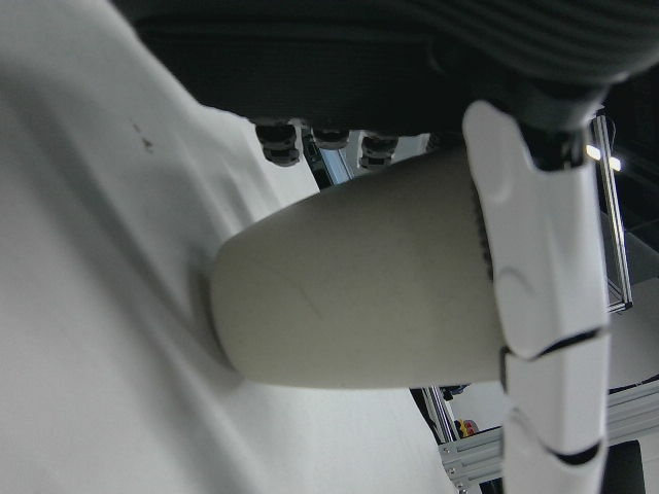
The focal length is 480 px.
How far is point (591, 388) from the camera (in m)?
0.082
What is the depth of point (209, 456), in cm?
13.2
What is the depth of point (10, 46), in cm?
11.4
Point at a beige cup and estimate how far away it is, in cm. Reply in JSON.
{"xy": [351, 298], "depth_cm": 11.3}
